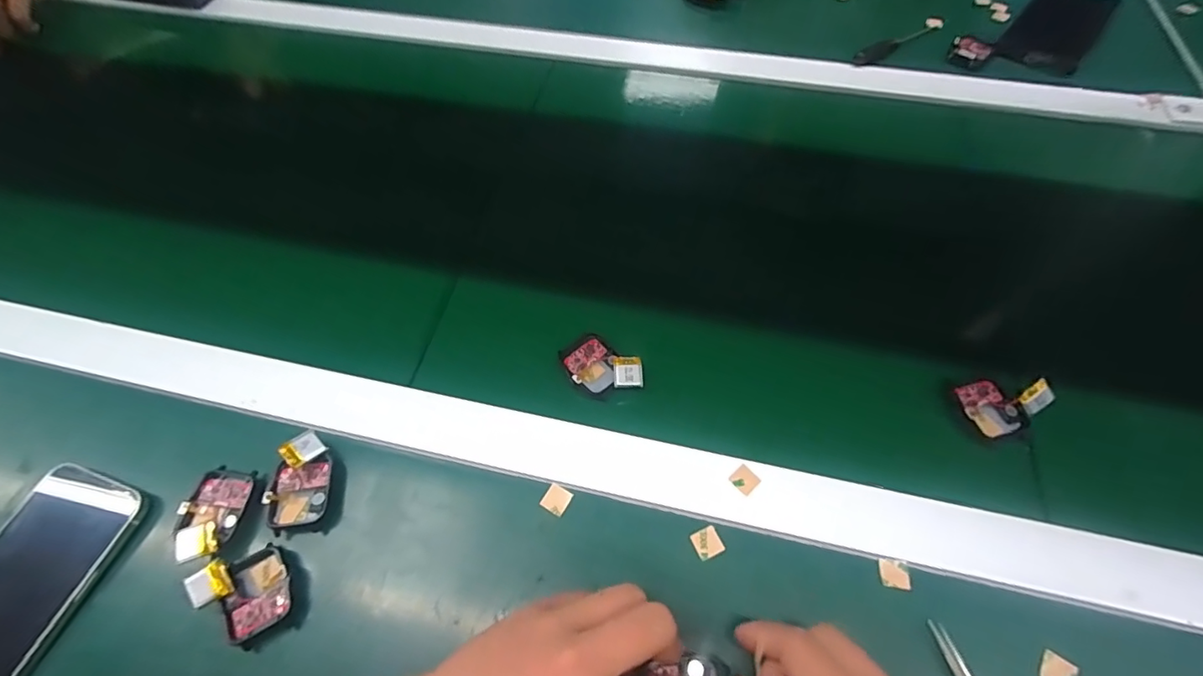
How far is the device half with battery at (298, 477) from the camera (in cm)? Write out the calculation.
Opposite edges: (305, 430), (292, 528)
True size ≈ 6.0 cm
Size in pixels = √((305 − 292)² + (528 − 430)²) = 99 px
Focal length ≈ 530 px
Depth = focal length × true size ÷ size in pixels = 530 × 6.0 ÷ 99 = 32.1 cm
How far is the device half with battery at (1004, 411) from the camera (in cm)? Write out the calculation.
Opposite edges: (965, 416), (1051, 388)
True size ≈ 6.0 cm
Size in pixels = √((1051 − 965)² + (416 − 388)²) = 90 px
Depth = focal length × true size ÷ size in pixels = 530 × 6.0 ÷ 90 = 35.3 cm
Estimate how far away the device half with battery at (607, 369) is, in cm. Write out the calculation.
Opposite edges: (568, 347), (642, 387)
True size ≈ 5.8 cm
Size in pixels = √((642 − 568)² + (387 − 347)²) = 84 px
Depth = focal length × true size ÷ size in pixels = 530 × 5.8 ÷ 84 = 36.6 cm
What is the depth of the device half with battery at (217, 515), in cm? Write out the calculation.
Opposite edges: (223, 466), (182, 563)
True size ≈ 6.2 cm
Size in pixels = √((223 − 182)² + (563 − 466)²) = 105 px
Depth = focal length × true size ÷ size in pixels = 530 × 6.2 ÷ 105 = 31.3 cm
